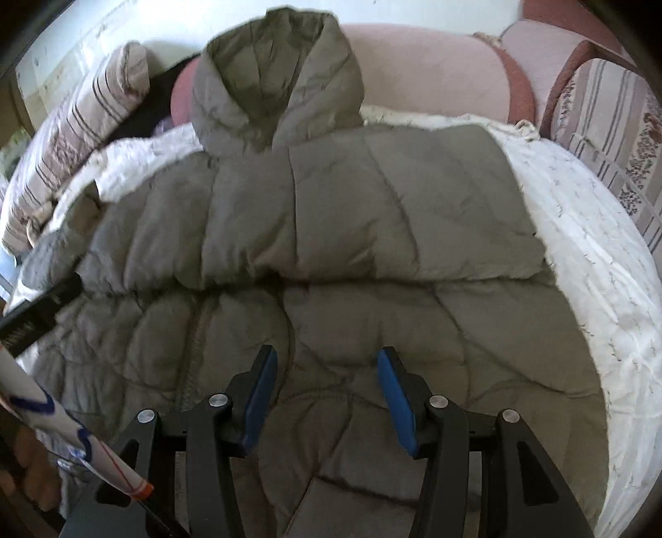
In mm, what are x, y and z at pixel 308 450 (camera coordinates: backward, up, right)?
(-99, -75, -8)

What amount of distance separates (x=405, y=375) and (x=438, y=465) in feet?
0.14

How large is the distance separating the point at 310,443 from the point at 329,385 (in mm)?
31

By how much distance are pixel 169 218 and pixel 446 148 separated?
0.817ft

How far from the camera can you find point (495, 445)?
53mm

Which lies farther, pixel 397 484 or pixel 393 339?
pixel 393 339

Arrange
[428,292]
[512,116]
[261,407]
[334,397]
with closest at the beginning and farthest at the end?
[261,407] → [334,397] → [428,292] → [512,116]

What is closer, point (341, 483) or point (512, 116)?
point (341, 483)

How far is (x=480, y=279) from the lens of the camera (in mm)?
137

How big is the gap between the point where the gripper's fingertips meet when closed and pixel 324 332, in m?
0.01

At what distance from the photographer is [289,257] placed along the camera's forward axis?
0.488 feet

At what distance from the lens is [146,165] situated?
0.38 metres

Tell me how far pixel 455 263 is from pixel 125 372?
22.7cm

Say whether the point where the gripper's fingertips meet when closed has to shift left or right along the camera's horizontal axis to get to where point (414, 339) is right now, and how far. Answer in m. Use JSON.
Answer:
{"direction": "right", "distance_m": 0.043}

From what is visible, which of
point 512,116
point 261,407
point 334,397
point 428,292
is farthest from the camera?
point 512,116

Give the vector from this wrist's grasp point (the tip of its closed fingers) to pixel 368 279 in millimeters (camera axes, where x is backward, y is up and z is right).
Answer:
(-24, 40, 24)

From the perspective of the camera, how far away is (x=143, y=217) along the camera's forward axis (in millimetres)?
180

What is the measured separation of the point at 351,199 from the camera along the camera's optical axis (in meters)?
0.17

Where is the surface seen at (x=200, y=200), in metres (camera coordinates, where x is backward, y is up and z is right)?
(-0.192, 0.073, -0.109)

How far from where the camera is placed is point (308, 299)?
0.15 metres

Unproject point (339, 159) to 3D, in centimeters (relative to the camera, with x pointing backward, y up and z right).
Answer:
(-19.8, 10.7, 1.0)

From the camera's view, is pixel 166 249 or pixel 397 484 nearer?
pixel 397 484

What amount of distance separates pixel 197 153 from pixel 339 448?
0.39 meters

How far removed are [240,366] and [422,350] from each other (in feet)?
0.32

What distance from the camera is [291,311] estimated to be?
14.7 centimetres

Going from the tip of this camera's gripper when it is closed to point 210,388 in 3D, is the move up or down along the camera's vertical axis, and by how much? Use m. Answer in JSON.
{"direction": "down", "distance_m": 0.020}

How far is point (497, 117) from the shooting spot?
0.34 m
